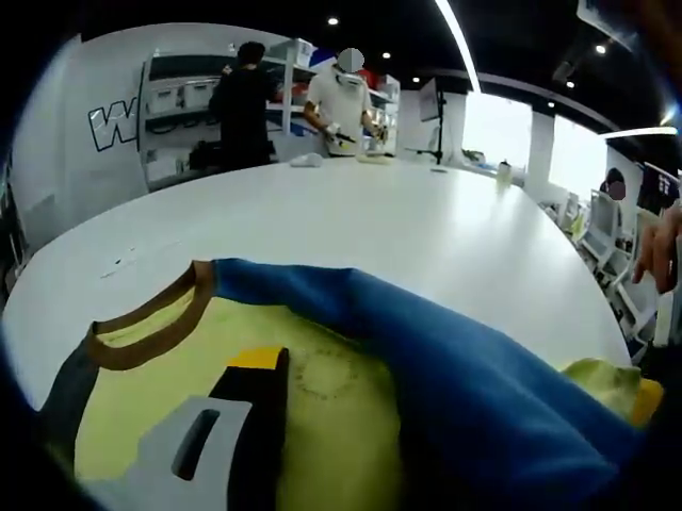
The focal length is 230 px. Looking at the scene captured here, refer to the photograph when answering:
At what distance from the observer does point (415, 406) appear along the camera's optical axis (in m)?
0.072

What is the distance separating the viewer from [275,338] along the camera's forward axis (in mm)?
125

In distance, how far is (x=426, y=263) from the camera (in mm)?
222

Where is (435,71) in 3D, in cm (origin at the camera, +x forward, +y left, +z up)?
(348.2, -197.4, 406.1)

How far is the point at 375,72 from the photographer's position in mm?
3769

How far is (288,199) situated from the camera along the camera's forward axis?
1.360 feet

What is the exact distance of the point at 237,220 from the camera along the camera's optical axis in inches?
12.06

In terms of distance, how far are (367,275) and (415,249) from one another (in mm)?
125

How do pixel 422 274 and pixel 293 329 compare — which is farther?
pixel 422 274

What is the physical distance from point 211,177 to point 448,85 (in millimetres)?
5758

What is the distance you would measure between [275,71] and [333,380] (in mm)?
2993

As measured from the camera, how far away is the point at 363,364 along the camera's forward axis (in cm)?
11.4

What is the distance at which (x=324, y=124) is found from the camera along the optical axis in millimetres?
1253

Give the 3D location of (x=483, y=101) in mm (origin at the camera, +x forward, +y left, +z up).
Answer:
(3672, -3232, 3621)

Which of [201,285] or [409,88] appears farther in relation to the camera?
[409,88]

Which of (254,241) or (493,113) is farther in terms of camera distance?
(493,113)

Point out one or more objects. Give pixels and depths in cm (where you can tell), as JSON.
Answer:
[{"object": "brown collar", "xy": [148, 330]}, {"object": "white table", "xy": [426, 224], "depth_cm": 32.6}, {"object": "yellow garment", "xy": [330, 425], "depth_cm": 8.2}, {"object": "blue sleeve", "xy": [469, 394], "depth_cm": 6.2}]

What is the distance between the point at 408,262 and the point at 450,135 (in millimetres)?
5767
